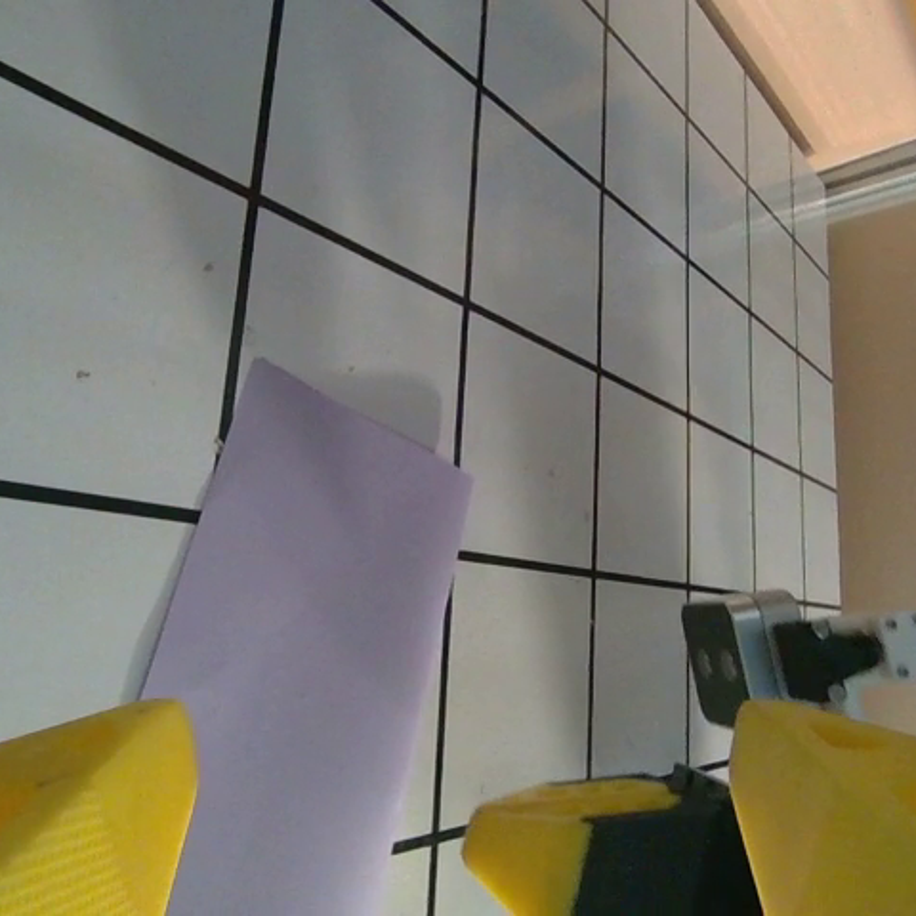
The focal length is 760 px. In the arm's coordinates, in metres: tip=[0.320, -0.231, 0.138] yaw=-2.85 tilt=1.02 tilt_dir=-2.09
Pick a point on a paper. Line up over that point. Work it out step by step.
Paper: pixel (296, 649)
Spot straight below the gripper: (43, 665)
Offset right in the image ≈ 0.072 m
Offset up in the image ≈ 0.000 m
Image right, in the arm's axes = (cos(yaw), sin(yaw)) = (cos(-2.85), sin(-2.85)) = (-0.958, -0.287)
Image up, in the arm's axes = (-sin(yaw), cos(yaw)) = (0.287, -0.958)
Move = offset right × image right + offset up × image up = 0.072 × (-0.958, -0.287) + 0.000 × (0.287, -0.958) = (-0.069, -0.021) m
New position = tip + move = (0.320, -0.231) + (-0.069, -0.021) = (0.251, -0.252) m
Length of the move = √((-0.069)² + (-0.021)²) = 0.072 m
Lined up already (within 0.02 m)? 0.072 ≥ 0.02, so no
